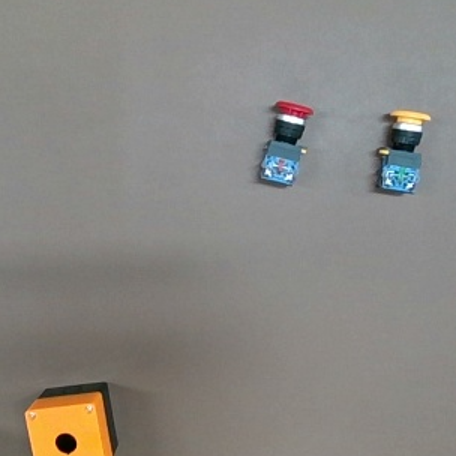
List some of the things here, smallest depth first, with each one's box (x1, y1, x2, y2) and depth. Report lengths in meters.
- small blue electronic component: [378, 110, 430, 194]; 0.560 m
- small blue electronic component: [260, 100, 314, 186]; 0.564 m

